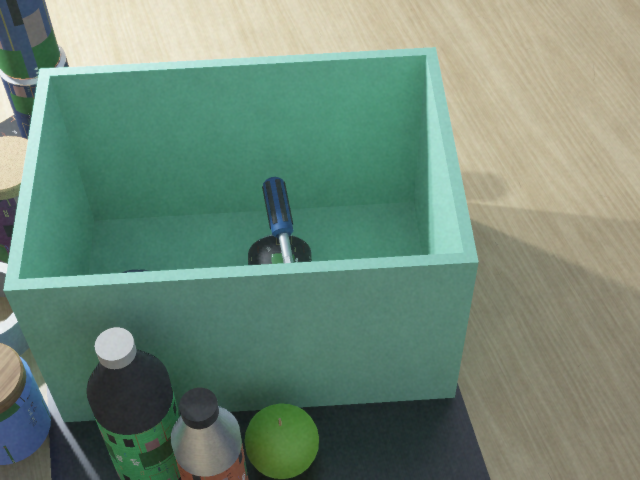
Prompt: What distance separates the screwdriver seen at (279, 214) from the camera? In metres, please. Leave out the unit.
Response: 1.005

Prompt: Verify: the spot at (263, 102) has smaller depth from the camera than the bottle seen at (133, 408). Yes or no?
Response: No.

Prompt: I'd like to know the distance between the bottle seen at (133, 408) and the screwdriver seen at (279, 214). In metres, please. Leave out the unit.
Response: 0.279

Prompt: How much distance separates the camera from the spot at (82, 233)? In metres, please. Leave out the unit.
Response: 1.060

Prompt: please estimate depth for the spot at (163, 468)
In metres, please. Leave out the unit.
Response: 0.885

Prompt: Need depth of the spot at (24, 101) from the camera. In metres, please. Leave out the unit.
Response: 1.097

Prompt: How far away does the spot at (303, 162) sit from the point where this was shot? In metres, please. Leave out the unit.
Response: 1.072

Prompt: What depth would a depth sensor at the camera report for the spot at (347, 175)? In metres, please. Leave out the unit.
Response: 1.092

